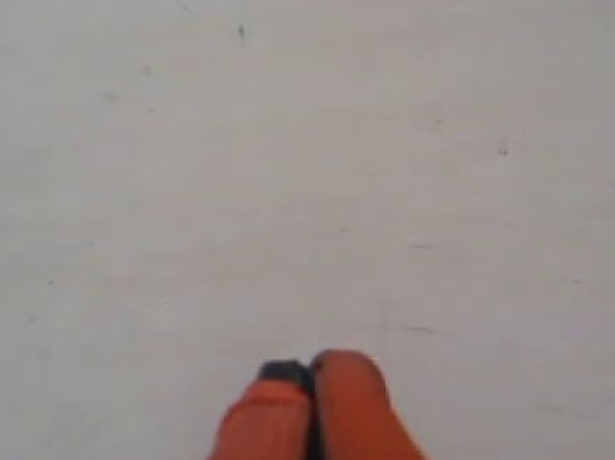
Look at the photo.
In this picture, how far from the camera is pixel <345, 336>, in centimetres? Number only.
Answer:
33.6
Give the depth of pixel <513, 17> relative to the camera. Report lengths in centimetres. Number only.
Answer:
46.9
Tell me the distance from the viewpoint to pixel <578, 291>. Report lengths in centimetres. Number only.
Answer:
33.2
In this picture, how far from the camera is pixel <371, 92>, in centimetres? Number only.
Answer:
44.3
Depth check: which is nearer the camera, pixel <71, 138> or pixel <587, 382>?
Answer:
pixel <587, 382>
